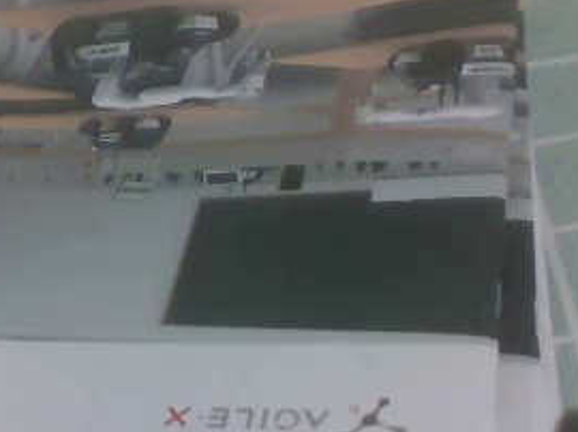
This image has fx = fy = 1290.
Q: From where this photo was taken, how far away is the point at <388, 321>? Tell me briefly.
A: Approximately 11.7 inches.
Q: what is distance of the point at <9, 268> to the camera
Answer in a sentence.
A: It's about 12.9 inches away.
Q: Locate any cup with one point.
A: I don't see the cup anywhere in the frame.
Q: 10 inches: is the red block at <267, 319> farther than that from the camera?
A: This photo doesn't show any red block.
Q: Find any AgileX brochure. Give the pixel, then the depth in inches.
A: <187, 229>, 13.2 inches
